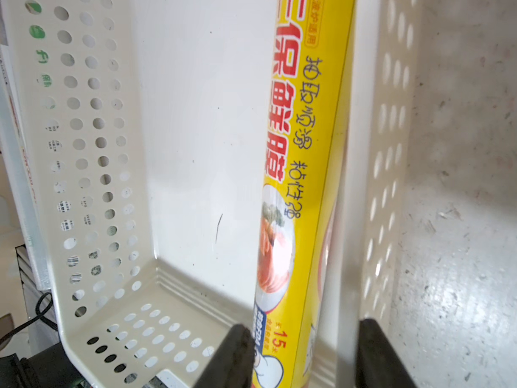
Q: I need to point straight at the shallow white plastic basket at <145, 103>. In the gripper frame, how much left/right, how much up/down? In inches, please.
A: Left: 5.1 in / up: 1.3 in.
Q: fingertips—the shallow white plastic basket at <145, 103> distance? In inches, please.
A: 8.9 in.
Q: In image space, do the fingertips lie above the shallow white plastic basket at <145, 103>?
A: No.
